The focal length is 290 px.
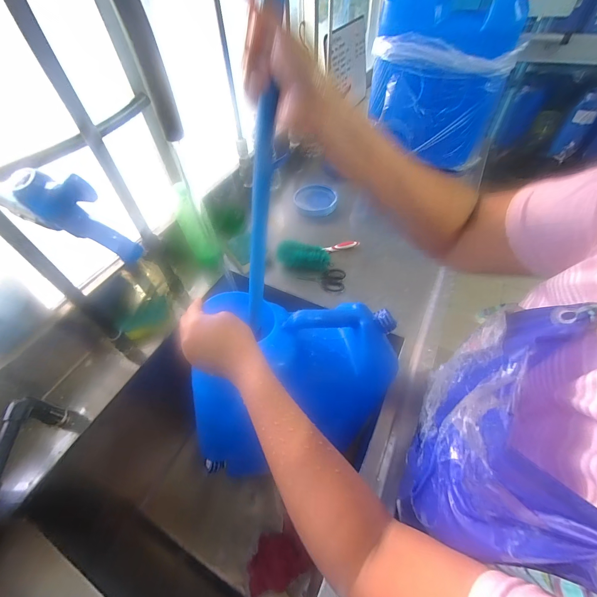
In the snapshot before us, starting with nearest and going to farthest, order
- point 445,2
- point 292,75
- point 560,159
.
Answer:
point 292,75
point 445,2
point 560,159

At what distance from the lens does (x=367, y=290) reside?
62.3cm

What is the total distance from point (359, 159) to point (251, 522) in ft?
2.531

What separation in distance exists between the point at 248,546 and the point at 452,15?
1274 mm

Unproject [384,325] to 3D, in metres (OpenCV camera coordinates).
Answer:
(0.138, 0.043, 0.463)

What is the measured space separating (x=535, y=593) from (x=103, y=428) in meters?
0.743

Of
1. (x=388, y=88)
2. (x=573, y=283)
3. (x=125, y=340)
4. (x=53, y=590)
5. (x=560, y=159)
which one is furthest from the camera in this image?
(x=560, y=159)

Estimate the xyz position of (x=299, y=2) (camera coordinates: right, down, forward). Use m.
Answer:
(0.003, -0.931, 0.908)

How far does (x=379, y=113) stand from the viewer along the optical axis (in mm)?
832

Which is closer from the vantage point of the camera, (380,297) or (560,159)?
(380,297)

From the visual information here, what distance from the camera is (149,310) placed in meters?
0.589

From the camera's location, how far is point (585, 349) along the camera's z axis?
0.197 metres

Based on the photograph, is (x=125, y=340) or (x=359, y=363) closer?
(x=359, y=363)

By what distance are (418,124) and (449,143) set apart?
0.103 metres

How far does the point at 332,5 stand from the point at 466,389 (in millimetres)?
1294

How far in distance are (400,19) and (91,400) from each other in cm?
110.5

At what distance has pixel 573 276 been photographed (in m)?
0.226

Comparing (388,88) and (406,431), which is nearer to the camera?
(406,431)

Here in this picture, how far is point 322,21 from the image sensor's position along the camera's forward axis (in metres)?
0.995

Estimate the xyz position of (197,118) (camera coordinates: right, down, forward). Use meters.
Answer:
(-0.275, -0.491, 0.786)

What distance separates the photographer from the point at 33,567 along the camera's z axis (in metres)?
0.372

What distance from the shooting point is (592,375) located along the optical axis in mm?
178

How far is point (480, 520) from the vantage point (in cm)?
19.8
